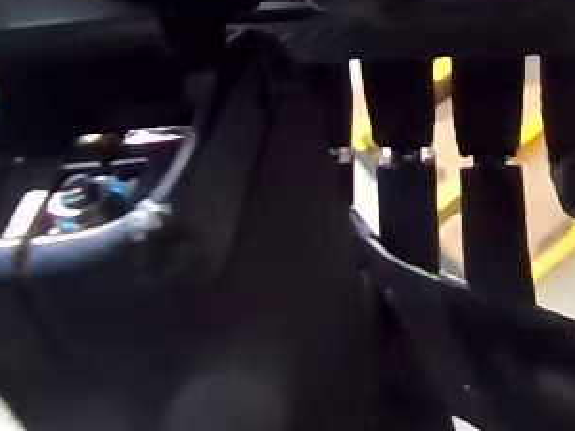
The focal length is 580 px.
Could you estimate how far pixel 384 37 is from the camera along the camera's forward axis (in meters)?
0.07

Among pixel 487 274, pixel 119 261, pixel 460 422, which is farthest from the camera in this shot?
pixel 487 274

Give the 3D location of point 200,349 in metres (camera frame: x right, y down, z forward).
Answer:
(-0.009, 0.014, 0.068)

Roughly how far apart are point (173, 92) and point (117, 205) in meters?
0.01

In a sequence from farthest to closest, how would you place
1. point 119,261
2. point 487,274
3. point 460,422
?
1. point 487,274
2. point 460,422
3. point 119,261

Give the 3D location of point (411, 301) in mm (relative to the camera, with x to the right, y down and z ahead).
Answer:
(18, 13, 83)

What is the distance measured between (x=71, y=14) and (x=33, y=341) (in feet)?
0.11

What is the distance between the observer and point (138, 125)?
0.07m

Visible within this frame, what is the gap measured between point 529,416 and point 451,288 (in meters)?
0.02

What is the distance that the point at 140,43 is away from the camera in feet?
0.21

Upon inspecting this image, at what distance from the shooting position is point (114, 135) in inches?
2.77

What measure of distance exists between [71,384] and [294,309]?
24 mm

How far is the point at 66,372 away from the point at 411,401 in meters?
0.05

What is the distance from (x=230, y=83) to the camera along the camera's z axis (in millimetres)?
67

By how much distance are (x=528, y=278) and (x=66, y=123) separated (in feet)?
0.35

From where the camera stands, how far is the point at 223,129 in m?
0.07

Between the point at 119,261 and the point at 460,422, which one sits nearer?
the point at 119,261

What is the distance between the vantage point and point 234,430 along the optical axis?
7.4cm

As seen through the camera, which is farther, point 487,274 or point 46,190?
point 487,274

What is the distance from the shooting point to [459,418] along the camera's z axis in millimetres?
82

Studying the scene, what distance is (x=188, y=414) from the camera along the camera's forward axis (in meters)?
0.07

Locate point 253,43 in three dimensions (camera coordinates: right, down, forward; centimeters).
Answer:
(-0.4, -2.1, 6.9)
